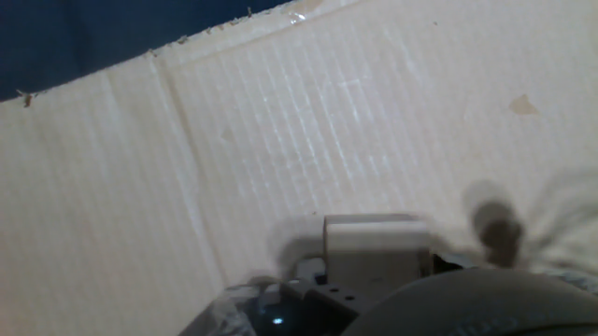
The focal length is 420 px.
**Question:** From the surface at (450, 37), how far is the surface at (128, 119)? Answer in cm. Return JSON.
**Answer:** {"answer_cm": 19}

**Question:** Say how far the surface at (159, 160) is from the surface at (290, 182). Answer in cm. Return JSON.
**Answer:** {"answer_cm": 8}

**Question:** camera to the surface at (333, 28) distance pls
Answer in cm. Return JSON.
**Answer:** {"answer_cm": 25}

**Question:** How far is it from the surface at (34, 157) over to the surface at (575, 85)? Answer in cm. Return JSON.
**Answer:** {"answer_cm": 32}

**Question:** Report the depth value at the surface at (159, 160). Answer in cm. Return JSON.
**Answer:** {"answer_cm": 25}

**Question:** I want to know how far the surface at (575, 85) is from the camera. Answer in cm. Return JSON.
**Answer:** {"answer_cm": 25}

